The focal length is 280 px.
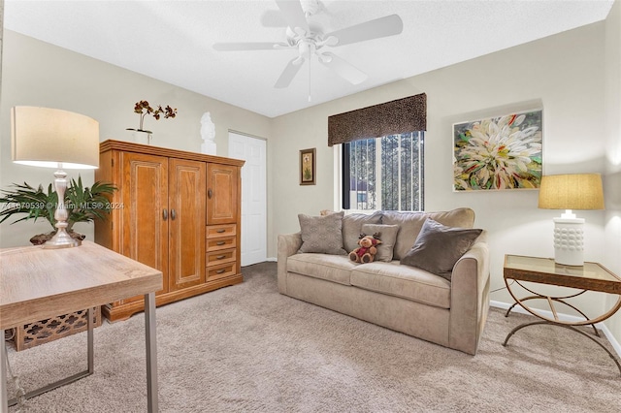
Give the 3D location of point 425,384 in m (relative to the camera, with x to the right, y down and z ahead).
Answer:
(0.66, 1.02, 1.63)

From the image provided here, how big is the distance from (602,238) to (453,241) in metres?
1.27

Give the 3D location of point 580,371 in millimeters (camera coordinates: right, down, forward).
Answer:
(1647, 1008, 1736)

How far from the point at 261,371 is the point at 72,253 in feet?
3.98

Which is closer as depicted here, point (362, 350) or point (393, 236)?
point (362, 350)

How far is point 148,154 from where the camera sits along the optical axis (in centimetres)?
265

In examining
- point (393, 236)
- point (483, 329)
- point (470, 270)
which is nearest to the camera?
point (470, 270)

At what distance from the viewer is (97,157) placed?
169cm

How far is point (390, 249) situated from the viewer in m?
2.69

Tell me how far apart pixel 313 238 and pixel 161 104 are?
240 cm

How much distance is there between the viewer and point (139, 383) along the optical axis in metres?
1.62

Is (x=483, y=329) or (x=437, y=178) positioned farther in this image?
(x=437, y=178)

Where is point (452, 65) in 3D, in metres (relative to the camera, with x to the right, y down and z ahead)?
(1.50, -1.49, 3.01)

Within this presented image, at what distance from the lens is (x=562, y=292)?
248cm

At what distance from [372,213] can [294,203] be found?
1549mm

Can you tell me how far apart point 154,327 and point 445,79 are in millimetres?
3379

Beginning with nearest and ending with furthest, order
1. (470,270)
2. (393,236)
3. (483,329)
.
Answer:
(470,270)
(483,329)
(393,236)

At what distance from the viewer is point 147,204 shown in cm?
265

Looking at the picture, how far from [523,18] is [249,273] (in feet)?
12.8

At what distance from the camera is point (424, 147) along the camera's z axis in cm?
323

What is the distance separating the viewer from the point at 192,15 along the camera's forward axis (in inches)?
88.3

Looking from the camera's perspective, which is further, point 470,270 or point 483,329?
point 483,329

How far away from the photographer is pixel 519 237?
2.66 metres
